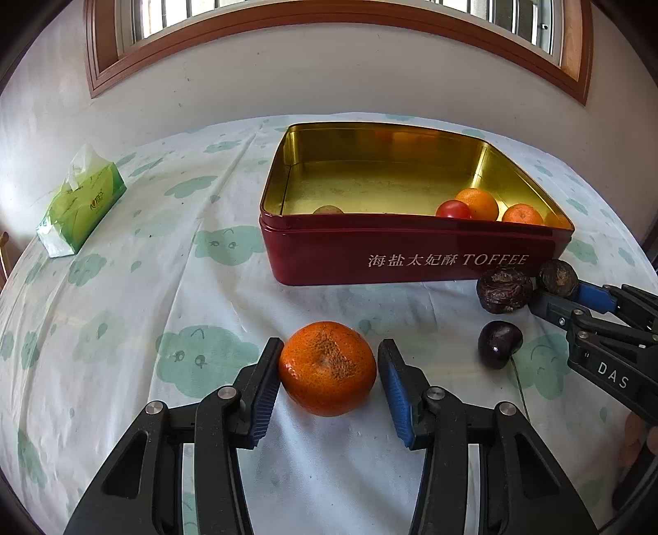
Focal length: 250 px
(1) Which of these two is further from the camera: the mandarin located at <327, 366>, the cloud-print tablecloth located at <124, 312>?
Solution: The cloud-print tablecloth
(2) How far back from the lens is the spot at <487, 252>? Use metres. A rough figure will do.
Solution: 0.14 metres
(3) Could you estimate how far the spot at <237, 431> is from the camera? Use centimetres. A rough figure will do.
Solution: 6 centimetres
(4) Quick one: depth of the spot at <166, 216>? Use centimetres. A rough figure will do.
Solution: 21 centimetres
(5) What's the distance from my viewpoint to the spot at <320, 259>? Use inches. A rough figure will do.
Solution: 6 inches
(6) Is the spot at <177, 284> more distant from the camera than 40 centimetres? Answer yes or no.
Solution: No
